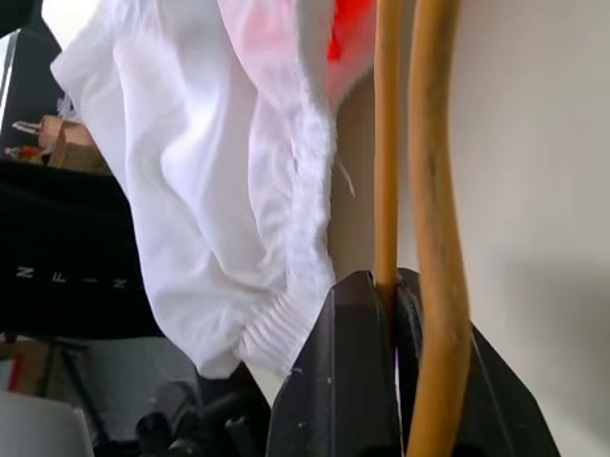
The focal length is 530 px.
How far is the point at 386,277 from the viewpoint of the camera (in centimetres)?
8.4

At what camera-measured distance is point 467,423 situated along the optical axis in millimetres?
58

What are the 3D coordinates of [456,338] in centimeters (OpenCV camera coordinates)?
(1.7, 1.2, 5.6)

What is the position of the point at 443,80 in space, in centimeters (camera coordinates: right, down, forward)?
(1.5, -1.6, 5.5)

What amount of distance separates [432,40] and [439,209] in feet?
0.058

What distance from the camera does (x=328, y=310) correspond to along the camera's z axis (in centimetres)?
7.7

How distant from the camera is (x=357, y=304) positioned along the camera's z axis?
3.03 inches

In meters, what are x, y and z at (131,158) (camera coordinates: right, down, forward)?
(-0.071, -0.029, 0.220)

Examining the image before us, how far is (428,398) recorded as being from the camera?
57 millimetres

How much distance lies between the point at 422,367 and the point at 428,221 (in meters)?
0.017

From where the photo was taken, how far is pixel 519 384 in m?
0.066

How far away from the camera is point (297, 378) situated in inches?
2.63

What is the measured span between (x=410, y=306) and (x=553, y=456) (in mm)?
26

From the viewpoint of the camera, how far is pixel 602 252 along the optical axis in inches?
4.26

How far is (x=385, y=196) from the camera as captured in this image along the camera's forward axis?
3.38 inches
